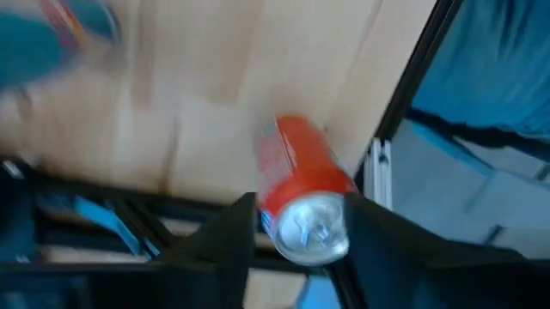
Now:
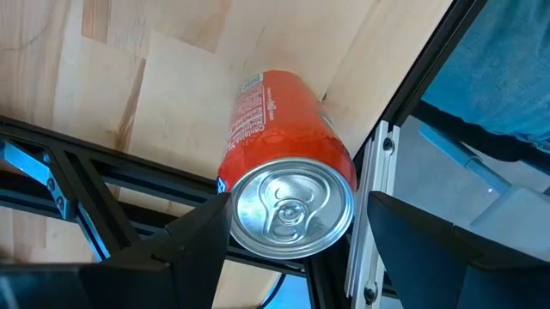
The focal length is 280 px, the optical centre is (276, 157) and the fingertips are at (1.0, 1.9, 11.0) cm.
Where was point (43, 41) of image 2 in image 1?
[101, 118]
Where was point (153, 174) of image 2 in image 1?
[199, 210]
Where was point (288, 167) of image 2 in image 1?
[311, 199]
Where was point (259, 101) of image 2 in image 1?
[280, 147]
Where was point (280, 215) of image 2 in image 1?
[312, 234]
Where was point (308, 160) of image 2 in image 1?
[322, 192]
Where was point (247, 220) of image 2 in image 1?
[289, 240]
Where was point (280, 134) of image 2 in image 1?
[302, 175]
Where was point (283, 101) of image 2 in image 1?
[298, 146]
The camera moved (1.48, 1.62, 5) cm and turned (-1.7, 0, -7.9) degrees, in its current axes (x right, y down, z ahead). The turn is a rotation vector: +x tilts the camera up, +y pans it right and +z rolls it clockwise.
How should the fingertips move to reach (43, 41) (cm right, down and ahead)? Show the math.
Same point in image 1: (101, 118)
Lens distortion: small
Corrected for the turn = (101, 118) rotated by (1.7, 0, 7.9) degrees = (108, 86)
Parallax in x = 108 - 43 = 65 px
Pixels from centre = 108 - 276 = -168 px
Depth = (focal length · move right - pixels from centre · move ahead) / parallax = (280 · 1.48 - (-168) · 5) / 65 = (414.4 - (-840)) / 65 = 1254.4 / 65 = 19.3 cm
Right of the camera ≈ -16.4 cm
Down from the camera ≈ -8.1 cm
From the fingertips = (right, down, depth) - fingertips = (-16.4, -8.1, 19.3) - (1.0, 1.9, 11.0) = (-17.4, -10.0, 8.3) cm
Between the fingers? no
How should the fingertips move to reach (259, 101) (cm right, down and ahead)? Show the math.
Same point in image 1: (280, 147)
Lens distortion: small
Corrected for the turn = (280, 147) rotated by (1.7, 0, 7.9) degrees = (282, 139)
Parallax in y = 139 - 101 = 38 px
Pixels from centre = 139 - 157 = -18 px
Depth = (focal length · move down - pixels from centre · move ahead) / parallax = (280 · 1.62 - (-18) · 5) / 38 = (453.6 - (-90)) / 38 = 543.6 / 38 = 14.3 cm
Right of the camera = (x - centre x) · depth / focal length = (259 - 276) · 14.3 / 280 = -0.9 cm
Down from the camera = (y - centre y) · depth / focal length = (101 - 157) · 14.3 / 280 = -2.9 cm
From the fingertips = (right, down, depth) - fingertips = (-0.9, -2.9, 14.3) - (1.0, 1.9, 11.0) = (-1.9, -4.8, 3.3) cm
Between the fingers? no
